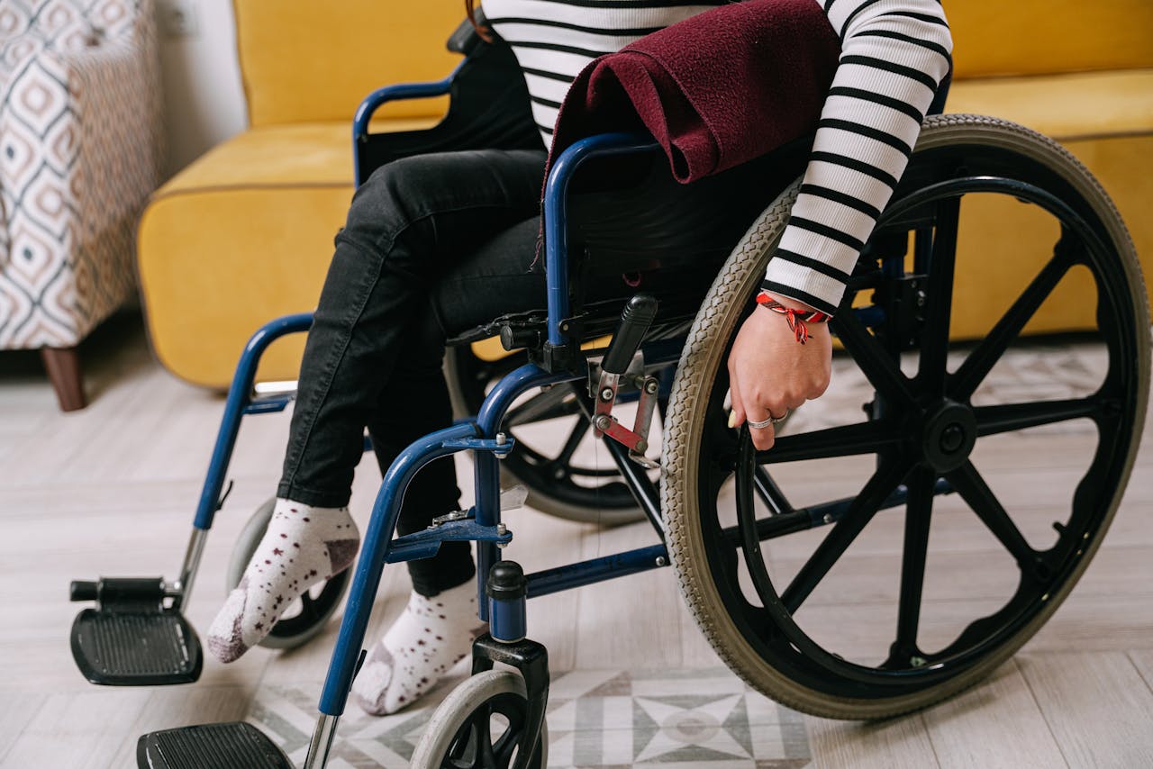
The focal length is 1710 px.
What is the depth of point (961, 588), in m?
2.39
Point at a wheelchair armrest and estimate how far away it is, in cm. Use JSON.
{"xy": [562, 229], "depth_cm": 171.4}
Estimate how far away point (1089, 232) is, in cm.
194.4
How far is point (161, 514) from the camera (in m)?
2.77
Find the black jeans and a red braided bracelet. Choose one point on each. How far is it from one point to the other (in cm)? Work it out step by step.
Black jeans: at (444, 288), depth: about 193.9 cm
Red braided bracelet: at (794, 316), depth: about 172.5 cm
Offset across the image: about 37.1 cm
Depth offset = 193.9 - 172.5 = 21.4 cm
Total distance = sqrt(offset across the image^2 + depth offset^2) = sqrt(37.1^2 + 21.4^2) = 42.8 cm
